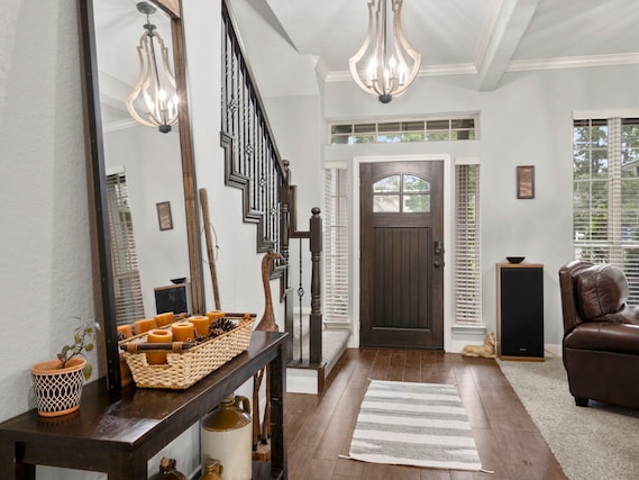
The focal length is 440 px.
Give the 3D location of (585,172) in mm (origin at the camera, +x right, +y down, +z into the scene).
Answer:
(2730, -691, 4459)

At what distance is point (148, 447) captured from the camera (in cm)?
95

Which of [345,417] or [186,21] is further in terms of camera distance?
[345,417]

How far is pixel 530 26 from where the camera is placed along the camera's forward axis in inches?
144

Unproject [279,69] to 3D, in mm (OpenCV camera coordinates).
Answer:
(-408, -1735, 4505)

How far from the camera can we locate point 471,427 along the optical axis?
8.88 feet

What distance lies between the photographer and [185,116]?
1.84 meters

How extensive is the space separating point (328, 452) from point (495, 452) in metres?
0.91

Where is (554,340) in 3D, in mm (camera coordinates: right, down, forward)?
(2418, 1029, 4487)

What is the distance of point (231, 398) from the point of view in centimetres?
170

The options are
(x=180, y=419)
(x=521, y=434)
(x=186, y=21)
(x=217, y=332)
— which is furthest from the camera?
(x=521, y=434)

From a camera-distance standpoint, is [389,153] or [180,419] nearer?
[180,419]

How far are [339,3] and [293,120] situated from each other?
1578 millimetres

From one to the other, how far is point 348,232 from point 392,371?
64.1 inches

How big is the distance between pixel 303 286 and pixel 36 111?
389 cm

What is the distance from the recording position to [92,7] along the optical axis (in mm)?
1293

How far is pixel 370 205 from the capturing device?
4.83 metres

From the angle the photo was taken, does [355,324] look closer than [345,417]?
No

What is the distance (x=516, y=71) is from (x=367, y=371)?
11.1 feet

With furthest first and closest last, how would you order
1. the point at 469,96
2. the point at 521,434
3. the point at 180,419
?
the point at 469,96, the point at 521,434, the point at 180,419

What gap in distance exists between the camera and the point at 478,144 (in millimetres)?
4647

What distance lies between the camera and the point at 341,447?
96.9 inches

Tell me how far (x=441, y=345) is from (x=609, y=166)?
2499 millimetres
